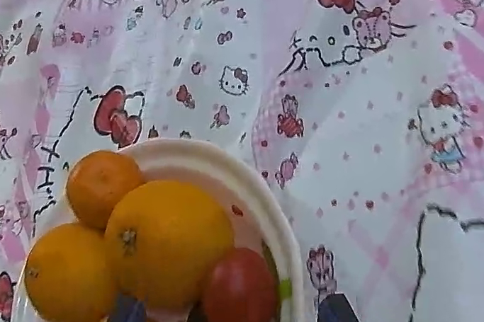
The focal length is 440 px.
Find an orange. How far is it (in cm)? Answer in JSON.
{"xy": [103, 176], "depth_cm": 22.6}
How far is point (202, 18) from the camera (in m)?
0.258
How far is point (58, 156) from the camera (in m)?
0.313
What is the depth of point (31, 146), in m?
0.325
